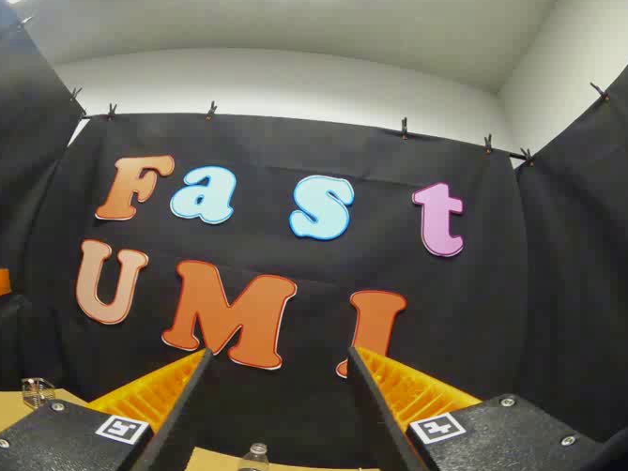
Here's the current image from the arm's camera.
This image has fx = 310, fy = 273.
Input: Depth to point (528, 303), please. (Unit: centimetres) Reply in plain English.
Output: It's about 82 cm away.
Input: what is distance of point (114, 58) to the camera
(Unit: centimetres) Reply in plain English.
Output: Maybe 214 cm.
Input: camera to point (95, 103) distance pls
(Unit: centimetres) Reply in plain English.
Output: Roughly 188 cm from the viewpoint.
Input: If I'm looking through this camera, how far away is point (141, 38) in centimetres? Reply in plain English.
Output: Around 197 cm.
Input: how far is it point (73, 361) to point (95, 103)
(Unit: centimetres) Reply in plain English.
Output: I get 246 cm.
